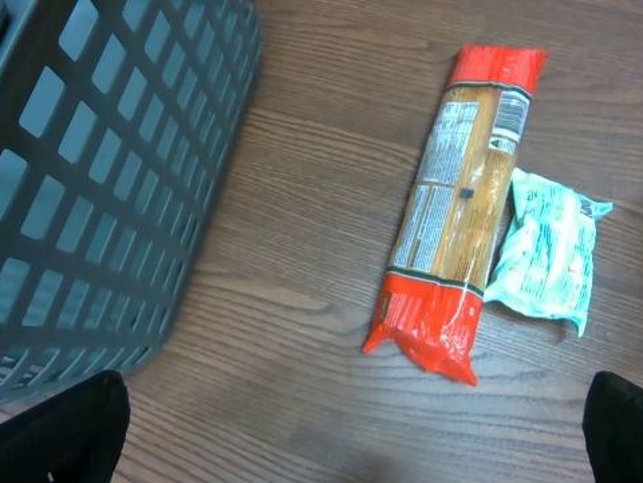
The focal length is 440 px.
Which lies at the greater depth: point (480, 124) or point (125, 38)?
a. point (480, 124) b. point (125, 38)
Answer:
a. point (480, 124)
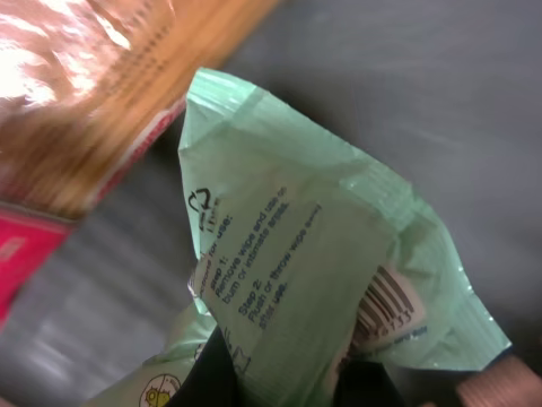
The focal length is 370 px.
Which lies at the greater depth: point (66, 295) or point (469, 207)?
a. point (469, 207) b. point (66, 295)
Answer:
b. point (66, 295)
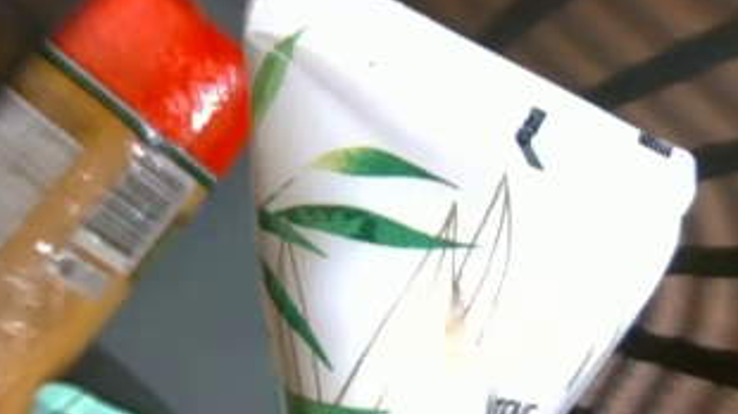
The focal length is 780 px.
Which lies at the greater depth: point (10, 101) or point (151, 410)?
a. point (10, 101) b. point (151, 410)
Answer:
b. point (151, 410)
